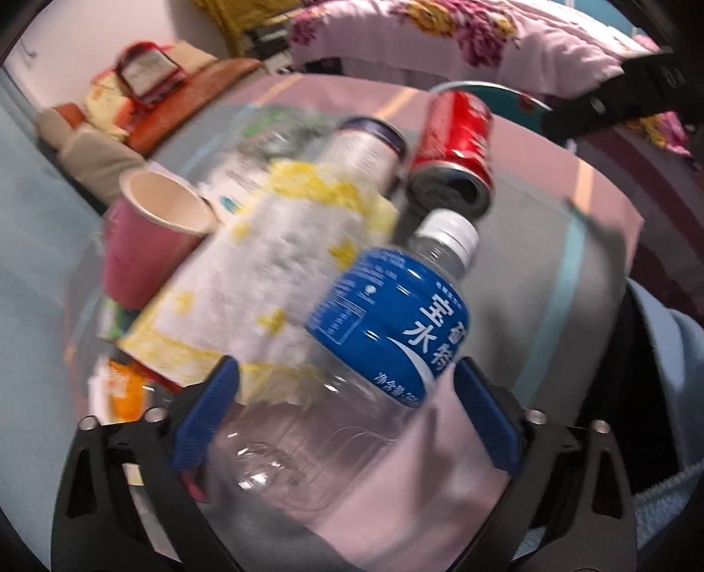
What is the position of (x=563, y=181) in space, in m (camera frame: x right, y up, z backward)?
(0.187, 0.090, -0.161)

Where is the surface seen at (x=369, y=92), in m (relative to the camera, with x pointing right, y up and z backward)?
(0.030, 0.234, -0.265)

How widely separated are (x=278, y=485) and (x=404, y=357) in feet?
0.39

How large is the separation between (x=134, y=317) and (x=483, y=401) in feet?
0.80

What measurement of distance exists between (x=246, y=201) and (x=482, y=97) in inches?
17.96

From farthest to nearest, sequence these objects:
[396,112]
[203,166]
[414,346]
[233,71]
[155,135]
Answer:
[233,71], [155,135], [203,166], [396,112], [414,346]

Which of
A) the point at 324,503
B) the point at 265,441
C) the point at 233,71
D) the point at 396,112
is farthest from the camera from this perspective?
the point at 233,71

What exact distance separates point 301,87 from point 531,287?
38.1 cm

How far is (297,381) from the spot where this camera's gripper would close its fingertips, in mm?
29

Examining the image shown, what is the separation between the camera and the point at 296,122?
263 mm

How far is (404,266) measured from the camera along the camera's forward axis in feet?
0.32

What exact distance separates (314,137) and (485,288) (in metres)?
0.21

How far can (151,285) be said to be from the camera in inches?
5.99

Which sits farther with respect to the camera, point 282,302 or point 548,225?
point 548,225

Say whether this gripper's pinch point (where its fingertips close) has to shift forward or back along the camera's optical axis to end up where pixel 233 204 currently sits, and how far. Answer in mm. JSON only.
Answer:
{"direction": "forward", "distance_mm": 62}

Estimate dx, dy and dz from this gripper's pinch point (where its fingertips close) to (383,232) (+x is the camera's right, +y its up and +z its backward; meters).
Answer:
(0.022, 0.065, -0.016)

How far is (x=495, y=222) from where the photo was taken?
0.531 ft

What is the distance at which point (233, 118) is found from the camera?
12.52 inches

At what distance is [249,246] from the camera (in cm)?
12.5

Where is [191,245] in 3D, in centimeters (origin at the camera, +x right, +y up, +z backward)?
(-9.8, 2.6, -15.2)

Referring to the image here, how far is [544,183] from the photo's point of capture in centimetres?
16.5

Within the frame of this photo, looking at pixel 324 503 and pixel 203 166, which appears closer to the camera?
pixel 324 503

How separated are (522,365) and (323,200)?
0.14 metres

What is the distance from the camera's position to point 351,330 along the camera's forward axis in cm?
9.1

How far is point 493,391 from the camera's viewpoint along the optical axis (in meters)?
0.08

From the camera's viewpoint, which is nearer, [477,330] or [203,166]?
[477,330]

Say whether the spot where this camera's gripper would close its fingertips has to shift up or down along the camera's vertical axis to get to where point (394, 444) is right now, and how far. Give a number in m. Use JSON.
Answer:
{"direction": "down", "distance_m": 0.050}
